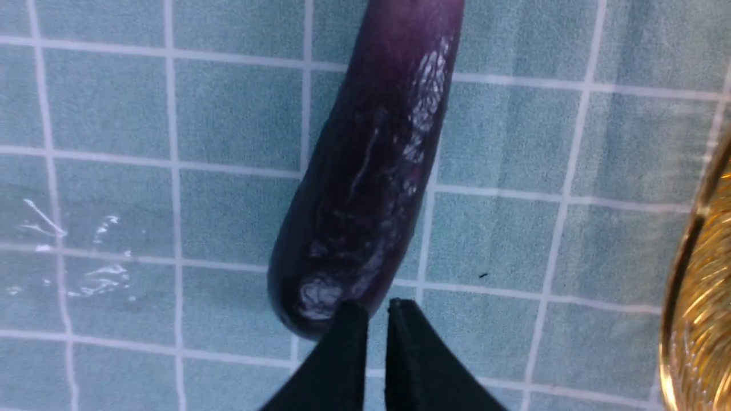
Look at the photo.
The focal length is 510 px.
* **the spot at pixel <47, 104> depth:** 8 in
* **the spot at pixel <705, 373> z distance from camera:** 8 in
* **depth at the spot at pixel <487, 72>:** 7 in
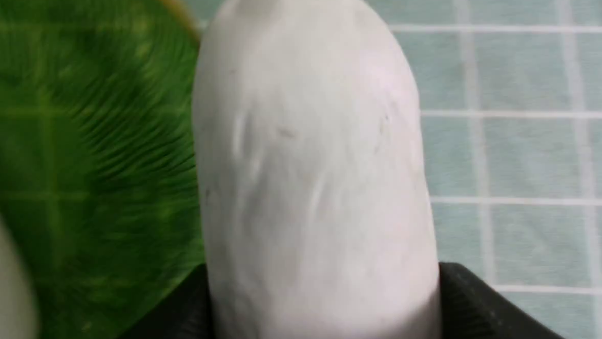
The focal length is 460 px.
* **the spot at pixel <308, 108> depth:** 3 in
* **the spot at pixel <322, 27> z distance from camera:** 4 in
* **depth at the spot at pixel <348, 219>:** 3 in
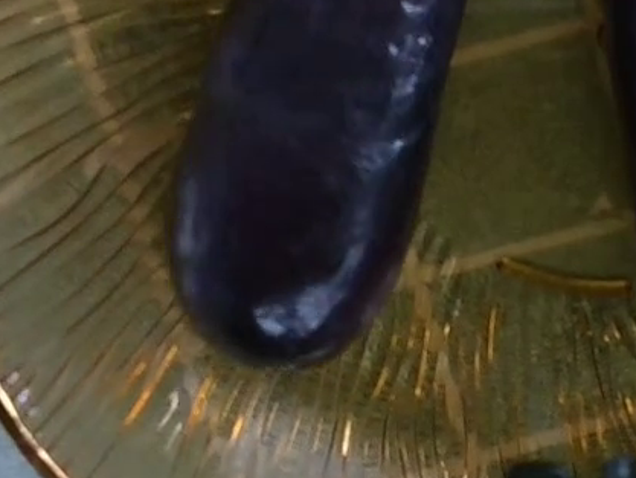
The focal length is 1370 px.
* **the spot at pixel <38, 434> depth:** 10 in
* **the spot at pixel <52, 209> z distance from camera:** 10 in
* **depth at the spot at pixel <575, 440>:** 11 in
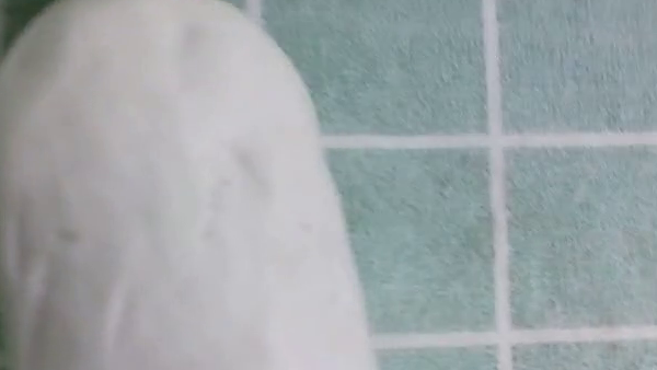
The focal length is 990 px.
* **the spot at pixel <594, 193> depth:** 8 in
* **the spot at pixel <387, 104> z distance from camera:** 8 in
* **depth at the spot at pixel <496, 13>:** 8 in
